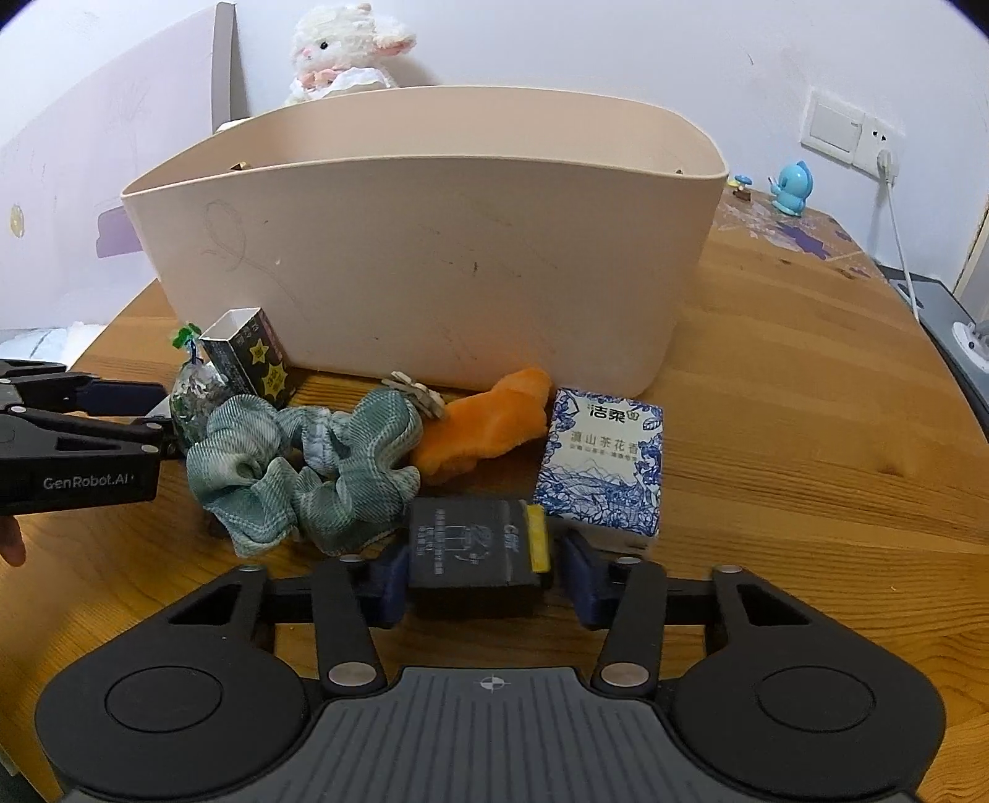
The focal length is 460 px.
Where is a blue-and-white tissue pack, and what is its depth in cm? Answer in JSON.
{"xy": [602, 461], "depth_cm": 16.4}
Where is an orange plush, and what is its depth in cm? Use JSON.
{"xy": [486, 425], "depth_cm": 16.4}
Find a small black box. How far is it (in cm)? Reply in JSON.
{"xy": [479, 553], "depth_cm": 12.4}
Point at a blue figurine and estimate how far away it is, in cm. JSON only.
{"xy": [795, 185], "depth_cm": 39.3}
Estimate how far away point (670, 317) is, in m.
0.169
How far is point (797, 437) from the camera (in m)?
0.200
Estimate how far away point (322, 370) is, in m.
0.214
